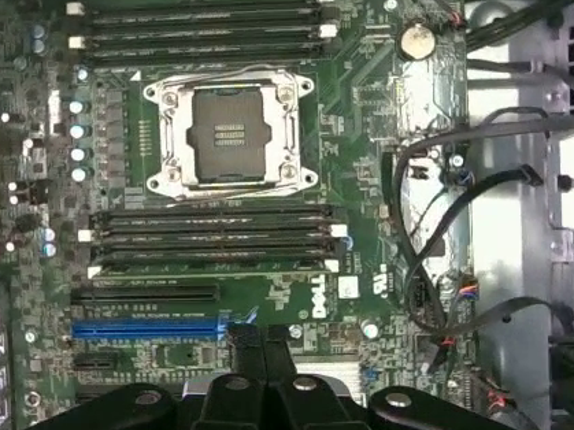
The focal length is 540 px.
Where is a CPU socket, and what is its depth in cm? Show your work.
Pixel: (229, 123)
Edge pixels: (160, 137), (297, 132)
Apparent size = sqrt((297 - 160)^2 + (137 - 132)^2) = 137 px
Real size ≈ 8.2 cm
Depth = focal length * real size / apparent size = 540 * 8.2 / 137 = 32.3 cm
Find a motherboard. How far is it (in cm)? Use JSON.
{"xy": [181, 148], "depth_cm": 32.2}
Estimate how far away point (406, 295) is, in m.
0.316
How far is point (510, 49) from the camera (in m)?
0.336
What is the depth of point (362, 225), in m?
0.323
